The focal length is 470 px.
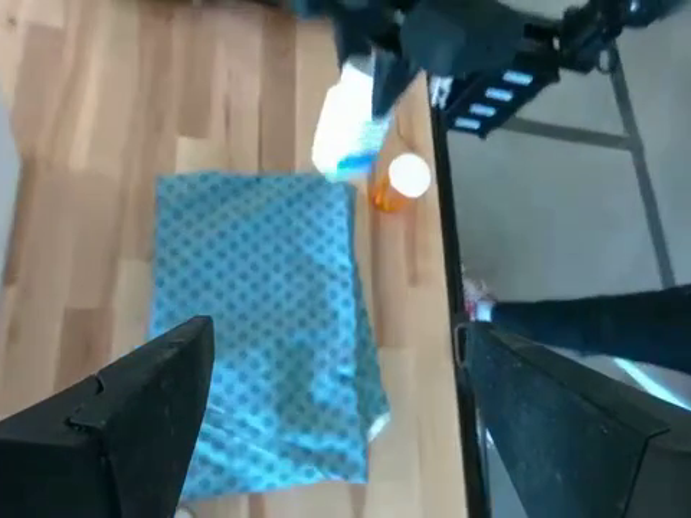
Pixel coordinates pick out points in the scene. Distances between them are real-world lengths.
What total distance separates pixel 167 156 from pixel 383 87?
266mm

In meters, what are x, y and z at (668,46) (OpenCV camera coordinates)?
(1.672, -1.105, 2.568)

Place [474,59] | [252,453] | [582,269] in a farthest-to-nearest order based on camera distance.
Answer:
[582,269] > [252,453] > [474,59]

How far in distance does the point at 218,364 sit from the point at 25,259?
0.673ft

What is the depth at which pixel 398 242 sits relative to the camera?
55.2cm

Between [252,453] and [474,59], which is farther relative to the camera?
[252,453]

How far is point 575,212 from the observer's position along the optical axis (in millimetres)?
1983

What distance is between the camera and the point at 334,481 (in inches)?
17.69

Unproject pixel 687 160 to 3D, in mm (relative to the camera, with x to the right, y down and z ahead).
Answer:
(1608, -466, 2336)

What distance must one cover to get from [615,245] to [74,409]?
7.395 ft

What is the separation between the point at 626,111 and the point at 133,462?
2698 mm

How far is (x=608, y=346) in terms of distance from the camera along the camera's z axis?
107.8cm

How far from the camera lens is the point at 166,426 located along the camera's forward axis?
7.6 cm

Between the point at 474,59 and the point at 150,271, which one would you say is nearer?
the point at 474,59

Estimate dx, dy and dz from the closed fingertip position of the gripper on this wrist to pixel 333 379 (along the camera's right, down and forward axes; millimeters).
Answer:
(-13, 90, 318)

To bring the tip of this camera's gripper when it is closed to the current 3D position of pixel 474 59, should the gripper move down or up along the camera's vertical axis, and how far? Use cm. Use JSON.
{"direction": "up", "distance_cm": 13.0}

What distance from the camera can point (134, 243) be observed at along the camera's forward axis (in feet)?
1.46

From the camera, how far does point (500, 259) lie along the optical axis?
5.839 ft

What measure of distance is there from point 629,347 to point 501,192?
966 millimetres

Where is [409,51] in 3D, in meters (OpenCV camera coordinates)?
(0.035, -0.117, 0.267)

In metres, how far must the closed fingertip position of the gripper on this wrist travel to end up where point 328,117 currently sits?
0.29

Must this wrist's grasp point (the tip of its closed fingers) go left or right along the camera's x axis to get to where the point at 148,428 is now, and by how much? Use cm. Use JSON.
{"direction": "left", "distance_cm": 3.1}

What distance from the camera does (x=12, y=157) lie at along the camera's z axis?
0.39 meters

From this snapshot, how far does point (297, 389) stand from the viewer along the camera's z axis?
420mm

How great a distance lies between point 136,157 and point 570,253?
1.81 m

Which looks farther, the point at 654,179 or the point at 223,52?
the point at 654,179

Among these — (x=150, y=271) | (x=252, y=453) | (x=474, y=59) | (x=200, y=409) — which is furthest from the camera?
(x=150, y=271)
